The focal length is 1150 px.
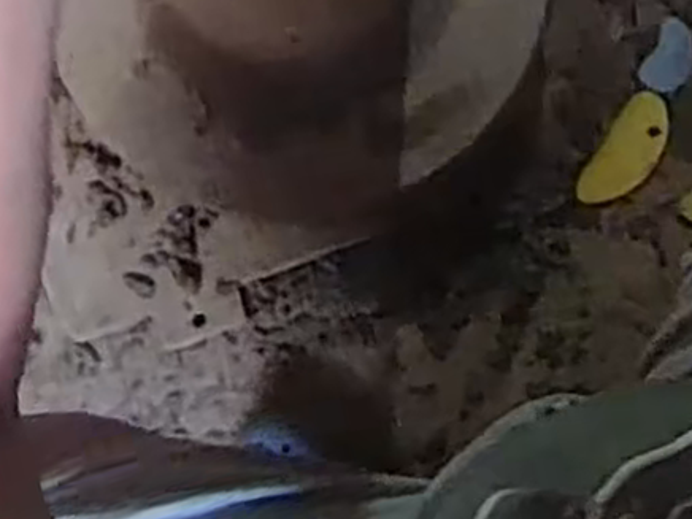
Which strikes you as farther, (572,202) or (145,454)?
(572,202)

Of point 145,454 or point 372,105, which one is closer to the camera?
point 145,454

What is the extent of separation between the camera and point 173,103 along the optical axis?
94.6cm

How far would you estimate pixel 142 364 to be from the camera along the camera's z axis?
1.012 m

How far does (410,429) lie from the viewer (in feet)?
3.165

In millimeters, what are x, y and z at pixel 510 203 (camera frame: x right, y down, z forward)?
(140, -48, 975)

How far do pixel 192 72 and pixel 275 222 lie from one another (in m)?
0.144

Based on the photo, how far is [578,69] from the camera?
99.3cm

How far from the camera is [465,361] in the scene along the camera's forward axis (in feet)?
3.148

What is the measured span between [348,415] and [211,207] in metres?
0.210

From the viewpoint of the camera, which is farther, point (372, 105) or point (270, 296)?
point (270, 296)

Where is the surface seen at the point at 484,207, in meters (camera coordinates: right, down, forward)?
(0.118, -0.045, 0.972)

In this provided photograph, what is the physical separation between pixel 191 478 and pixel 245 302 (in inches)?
16.41

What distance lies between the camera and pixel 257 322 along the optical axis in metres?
1.010

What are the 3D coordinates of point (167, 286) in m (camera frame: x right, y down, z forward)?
(-0.148, 0.023, 1.011)

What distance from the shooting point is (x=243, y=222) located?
100.1 cm

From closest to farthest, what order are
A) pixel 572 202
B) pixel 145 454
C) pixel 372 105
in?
1. pixel 145 454
2. pixel 372 105
3. pixel 572 202

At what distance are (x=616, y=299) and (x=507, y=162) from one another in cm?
15.2

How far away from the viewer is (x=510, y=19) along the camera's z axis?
91.7 centimetres

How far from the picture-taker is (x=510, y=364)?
0.960 metres

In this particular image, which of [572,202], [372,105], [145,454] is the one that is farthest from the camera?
[572,202]

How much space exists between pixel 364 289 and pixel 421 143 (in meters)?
0.130

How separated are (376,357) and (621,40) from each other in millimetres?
349
